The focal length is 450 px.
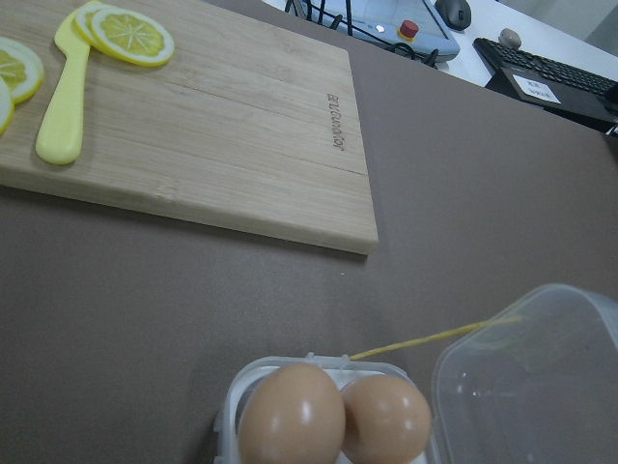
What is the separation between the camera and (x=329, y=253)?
1.013ft

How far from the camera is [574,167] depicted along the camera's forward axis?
524 mm

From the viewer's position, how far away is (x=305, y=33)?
471 mm

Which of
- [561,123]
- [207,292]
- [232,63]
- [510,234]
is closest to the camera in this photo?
[207,292]

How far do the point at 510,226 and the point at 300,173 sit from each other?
0.21 m

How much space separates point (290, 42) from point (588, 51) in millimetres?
1132

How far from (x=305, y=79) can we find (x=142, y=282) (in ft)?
0.77

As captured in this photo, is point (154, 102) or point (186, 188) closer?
point (186, 188)

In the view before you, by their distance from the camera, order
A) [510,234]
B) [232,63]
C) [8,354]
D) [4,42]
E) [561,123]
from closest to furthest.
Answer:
[8,354], [4,42], [232,63], [510,234], [561,123]

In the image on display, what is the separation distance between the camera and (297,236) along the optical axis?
29.8 cm

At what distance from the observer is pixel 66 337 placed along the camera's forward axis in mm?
216

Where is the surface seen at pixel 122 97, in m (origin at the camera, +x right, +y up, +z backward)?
(-0.125, 0.091, -0.299)

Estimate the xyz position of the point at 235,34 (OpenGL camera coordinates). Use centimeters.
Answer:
(-6.5, 17.5, -39.3)

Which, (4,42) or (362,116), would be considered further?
(362,116)

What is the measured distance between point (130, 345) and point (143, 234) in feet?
0.23

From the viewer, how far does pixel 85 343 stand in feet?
0.71

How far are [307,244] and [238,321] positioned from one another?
7.8cm

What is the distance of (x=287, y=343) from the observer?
0.845ft

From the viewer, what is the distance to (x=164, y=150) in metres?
0.29

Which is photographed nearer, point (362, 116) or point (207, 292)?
point (207, 292)

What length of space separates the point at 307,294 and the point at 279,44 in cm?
24.9

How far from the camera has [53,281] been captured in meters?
0.23

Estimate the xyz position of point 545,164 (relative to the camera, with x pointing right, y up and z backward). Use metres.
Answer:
(0.263, 0.078, -0.502)
